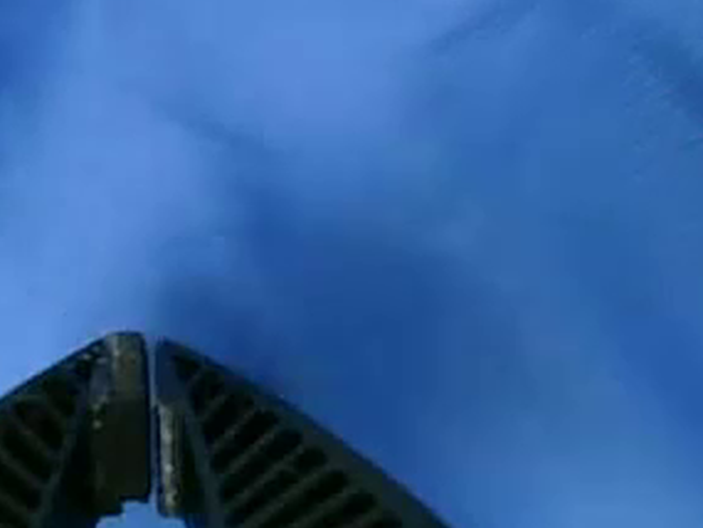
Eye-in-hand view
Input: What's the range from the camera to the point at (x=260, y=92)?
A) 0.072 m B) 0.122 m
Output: B) 0.122 m
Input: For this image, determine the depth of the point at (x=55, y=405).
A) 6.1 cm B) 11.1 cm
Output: B) 11.1 cm
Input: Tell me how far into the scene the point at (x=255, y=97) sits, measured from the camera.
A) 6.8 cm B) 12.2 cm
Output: B) 12.2 cm
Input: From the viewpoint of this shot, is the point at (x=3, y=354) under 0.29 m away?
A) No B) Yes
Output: B) Yes
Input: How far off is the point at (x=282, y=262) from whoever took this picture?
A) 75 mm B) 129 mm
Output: B) 129 mm
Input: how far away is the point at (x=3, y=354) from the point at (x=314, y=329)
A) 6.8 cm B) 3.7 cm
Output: B) 3.7 cm
